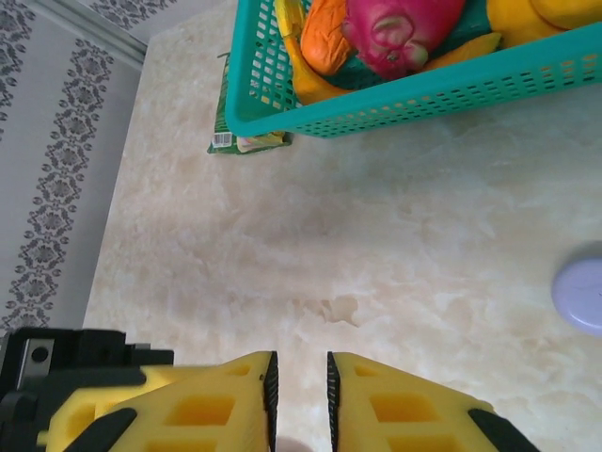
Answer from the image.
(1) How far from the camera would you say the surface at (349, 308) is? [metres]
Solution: It's about 0.341 m away.
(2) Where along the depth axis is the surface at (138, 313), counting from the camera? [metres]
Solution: The surface at (138, 313) sits about 0.550 m away.
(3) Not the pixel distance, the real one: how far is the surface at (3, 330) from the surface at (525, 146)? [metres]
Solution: Somewhere around 0.776 m.
